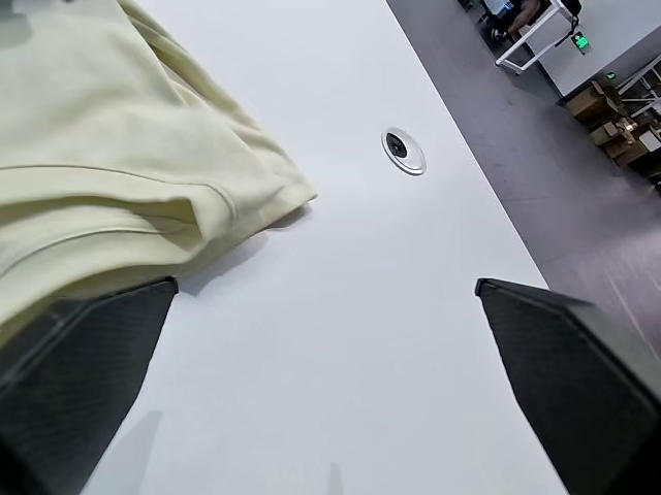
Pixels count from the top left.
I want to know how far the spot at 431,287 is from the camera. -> About 256 millimetres.
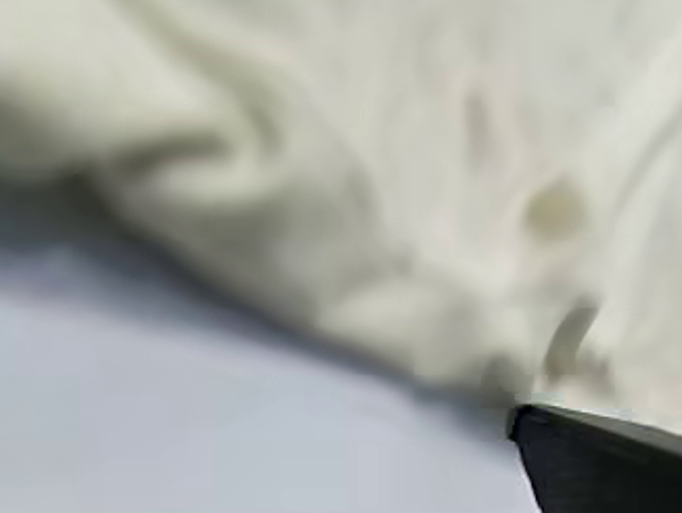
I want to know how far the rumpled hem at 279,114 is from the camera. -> About 131 millimetres.
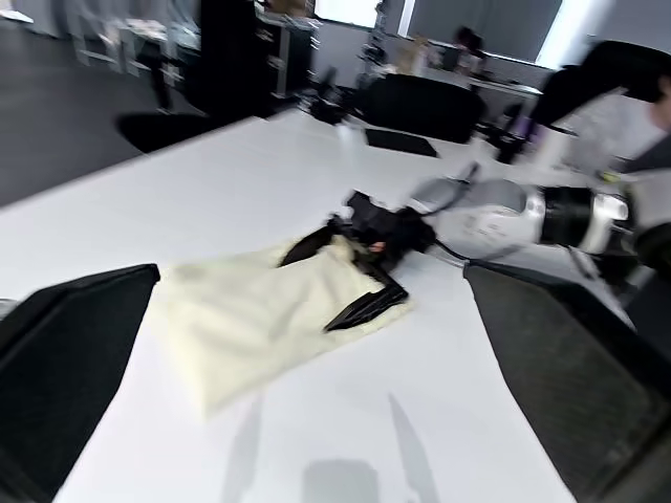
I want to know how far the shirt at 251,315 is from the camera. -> About 305 millimetres.
